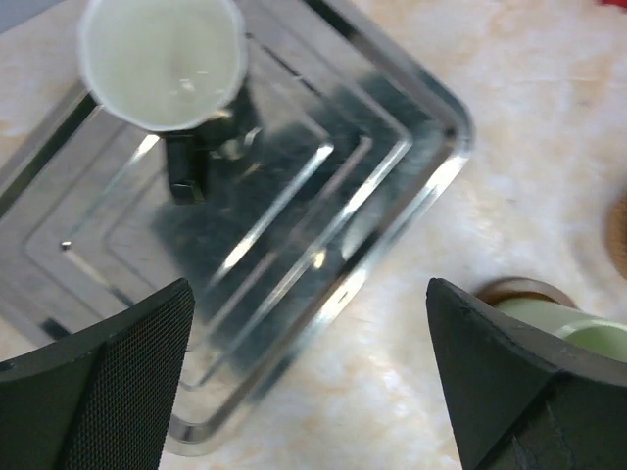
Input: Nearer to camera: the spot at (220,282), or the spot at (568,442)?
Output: The spot at (568,442)
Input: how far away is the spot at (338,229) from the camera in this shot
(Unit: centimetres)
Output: 33.1 cm
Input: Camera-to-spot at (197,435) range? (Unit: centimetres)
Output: 32.6 cm
